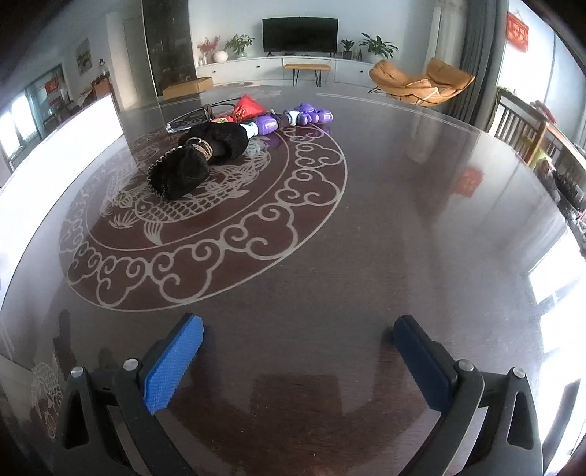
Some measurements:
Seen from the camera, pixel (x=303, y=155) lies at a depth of 202 millimeters.
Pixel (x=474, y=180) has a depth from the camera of 197 millimeters.
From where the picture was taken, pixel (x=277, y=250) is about 136 millimeters away.
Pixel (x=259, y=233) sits 145 millimeters from the camera.
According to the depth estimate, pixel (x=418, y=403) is 82 millimeters from the camera.
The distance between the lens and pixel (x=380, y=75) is 1256 millimeters.
